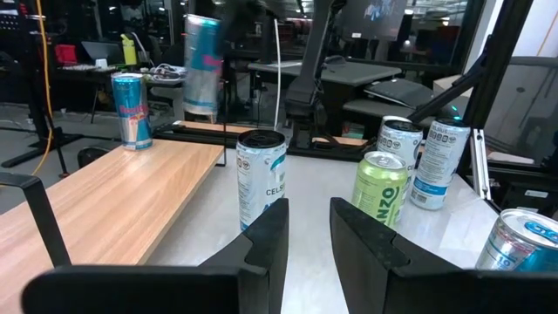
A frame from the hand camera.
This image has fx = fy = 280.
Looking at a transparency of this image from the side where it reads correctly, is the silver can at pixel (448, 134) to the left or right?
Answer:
Right.
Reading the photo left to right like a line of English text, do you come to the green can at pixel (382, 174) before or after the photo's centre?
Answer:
After.
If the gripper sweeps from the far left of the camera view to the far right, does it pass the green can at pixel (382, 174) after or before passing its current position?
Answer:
After.
